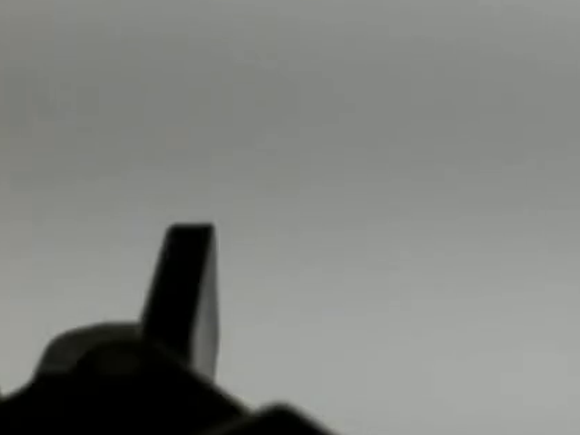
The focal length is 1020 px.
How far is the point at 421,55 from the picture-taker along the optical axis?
580mm

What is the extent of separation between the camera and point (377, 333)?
2.284ft

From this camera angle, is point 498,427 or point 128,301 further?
point 498,427

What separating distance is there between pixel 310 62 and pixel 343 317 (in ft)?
0.621

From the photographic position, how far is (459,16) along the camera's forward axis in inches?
22.25

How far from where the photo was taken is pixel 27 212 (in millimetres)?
655

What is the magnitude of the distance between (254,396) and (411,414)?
0.369ft

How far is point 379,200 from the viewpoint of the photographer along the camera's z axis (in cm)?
63.6

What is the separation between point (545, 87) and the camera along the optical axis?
1.926ft

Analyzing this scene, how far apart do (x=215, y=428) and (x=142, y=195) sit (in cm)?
55.0

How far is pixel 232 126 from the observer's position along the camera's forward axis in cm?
61.2

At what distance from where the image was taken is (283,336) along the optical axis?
2.302 ft

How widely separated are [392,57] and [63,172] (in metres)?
0.216

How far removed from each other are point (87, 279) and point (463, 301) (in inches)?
9.79

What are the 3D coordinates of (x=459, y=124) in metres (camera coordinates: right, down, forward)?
(0.101, -0.055, 0.604)

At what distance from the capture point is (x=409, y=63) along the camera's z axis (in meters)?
0.583

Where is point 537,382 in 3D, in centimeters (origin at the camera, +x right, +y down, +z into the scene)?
(17.1, 11.3, 71.3)

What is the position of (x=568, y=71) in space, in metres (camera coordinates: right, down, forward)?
(0.160, -0.084, 0.581)

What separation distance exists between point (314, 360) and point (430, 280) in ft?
0.338
